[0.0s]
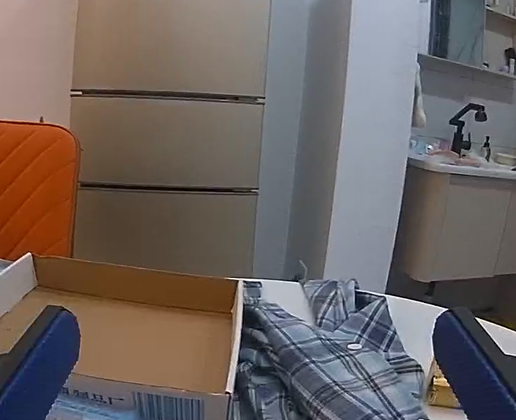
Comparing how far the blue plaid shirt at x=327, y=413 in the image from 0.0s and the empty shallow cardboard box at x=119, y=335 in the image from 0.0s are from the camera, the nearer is the blue plaid shirt.
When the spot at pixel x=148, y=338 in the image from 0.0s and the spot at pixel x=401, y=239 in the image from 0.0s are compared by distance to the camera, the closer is the spot at pixel x=148, y=338 in the image from 0.0s.
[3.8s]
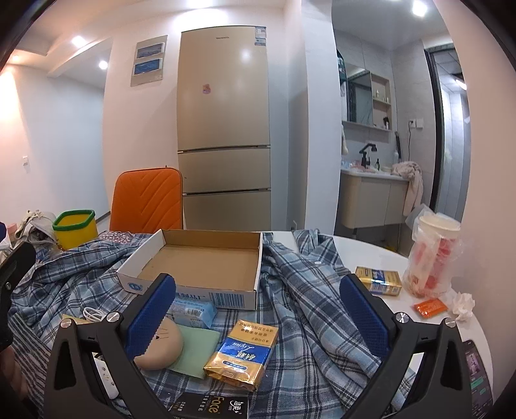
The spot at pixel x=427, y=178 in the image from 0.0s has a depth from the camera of 1.4 m.
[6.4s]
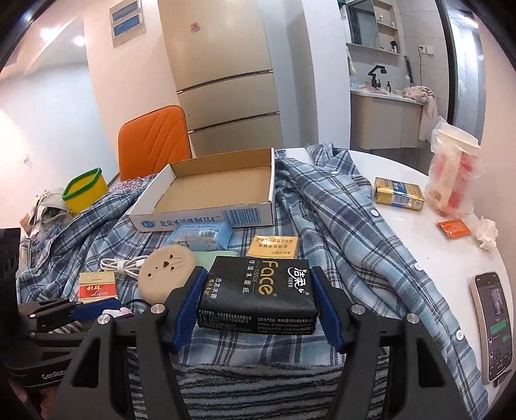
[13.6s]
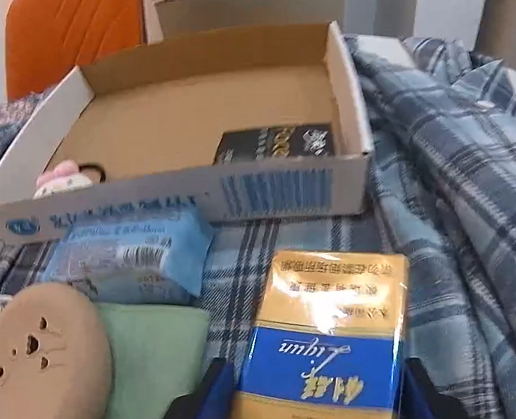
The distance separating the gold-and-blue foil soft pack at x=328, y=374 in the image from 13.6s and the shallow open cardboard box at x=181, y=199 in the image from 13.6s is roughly 0.1 m.
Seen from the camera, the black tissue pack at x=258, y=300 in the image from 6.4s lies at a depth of 0.1 m.
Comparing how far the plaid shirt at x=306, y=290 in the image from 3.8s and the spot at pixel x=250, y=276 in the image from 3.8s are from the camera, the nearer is the plaid shirt at x=306, y=290 in the image from 3.8s.
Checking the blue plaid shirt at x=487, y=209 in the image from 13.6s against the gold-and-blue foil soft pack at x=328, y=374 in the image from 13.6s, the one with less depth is the gold-and-blue foil soft pack.
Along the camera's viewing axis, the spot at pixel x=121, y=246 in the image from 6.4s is 0.3 m out.
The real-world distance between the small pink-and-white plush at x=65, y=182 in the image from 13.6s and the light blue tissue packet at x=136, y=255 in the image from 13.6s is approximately 0.1 m.
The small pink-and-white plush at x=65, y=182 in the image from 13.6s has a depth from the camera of 0.2 m.
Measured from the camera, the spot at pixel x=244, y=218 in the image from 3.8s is 1.2 m away.
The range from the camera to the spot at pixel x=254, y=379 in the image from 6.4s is 0.1 m.
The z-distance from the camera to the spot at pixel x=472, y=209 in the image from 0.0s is 1.4 m.
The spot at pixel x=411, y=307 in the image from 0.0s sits 0.5 m from the camera.
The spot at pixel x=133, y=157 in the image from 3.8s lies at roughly 1.4 m from the camera.
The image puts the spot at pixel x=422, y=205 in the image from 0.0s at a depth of 1.4 m.
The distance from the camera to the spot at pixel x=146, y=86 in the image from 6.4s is 1.1 m.
